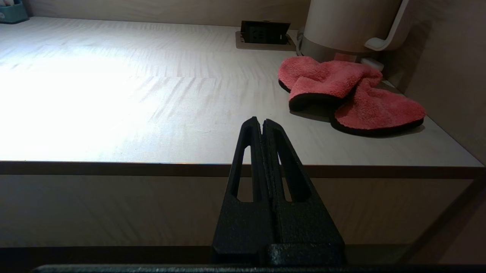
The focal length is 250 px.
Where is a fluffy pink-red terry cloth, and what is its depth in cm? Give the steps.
Location: (335, 83)
Endpoints: (285, 89), (422, 107)
Size in the image = √((422 − 285)² + (107 − 89)²) = 138 px
Real size ≈ 18.9 cm
Depth = focal length × real size ÷ size in the image = 250 × 18.9 ÷ 138 = 34.2 cm
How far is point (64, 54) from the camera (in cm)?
45.1
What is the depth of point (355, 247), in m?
0.375
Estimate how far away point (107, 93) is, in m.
0.352
